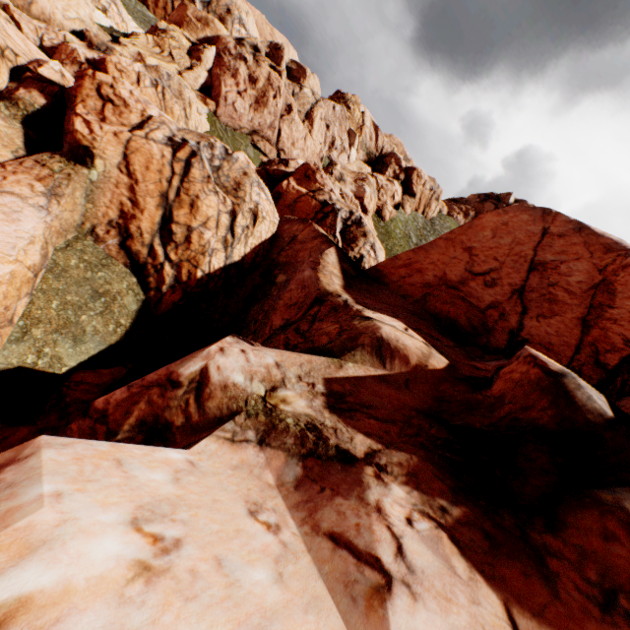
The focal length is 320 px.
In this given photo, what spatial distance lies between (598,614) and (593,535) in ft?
4.24

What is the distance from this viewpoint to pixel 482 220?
21.5 m

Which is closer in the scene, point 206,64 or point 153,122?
point 153,122

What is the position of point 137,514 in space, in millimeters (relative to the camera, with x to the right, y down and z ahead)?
(-2250, 2524, 3988)

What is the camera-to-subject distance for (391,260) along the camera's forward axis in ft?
75.6

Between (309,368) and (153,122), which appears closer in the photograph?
(309,368)

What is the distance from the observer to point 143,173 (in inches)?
601

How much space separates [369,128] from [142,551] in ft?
189

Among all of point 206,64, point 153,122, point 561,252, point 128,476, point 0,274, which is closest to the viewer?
point 128,476

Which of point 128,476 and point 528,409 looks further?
point 528,409

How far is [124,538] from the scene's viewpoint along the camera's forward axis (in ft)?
11.6

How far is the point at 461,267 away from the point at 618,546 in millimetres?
17558

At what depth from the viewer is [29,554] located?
9.70ft

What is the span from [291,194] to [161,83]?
10.8 meters

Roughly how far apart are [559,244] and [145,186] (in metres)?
23.2

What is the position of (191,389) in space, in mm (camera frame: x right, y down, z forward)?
(-3162, 1902, 8062)

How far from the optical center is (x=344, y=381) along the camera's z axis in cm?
999

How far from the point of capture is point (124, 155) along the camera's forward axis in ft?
48.9

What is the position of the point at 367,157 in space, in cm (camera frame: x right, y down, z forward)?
(847, -2541, 5066)

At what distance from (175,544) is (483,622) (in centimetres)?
454

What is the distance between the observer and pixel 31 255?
11508mm

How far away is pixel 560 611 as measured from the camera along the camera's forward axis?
500 cm

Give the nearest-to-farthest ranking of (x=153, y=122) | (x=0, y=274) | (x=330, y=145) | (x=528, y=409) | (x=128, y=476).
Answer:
(x=128, y=476)
(x=528, y=409)
(x=0, y=274)
(x=153, y=122)
(x=330, y=145)
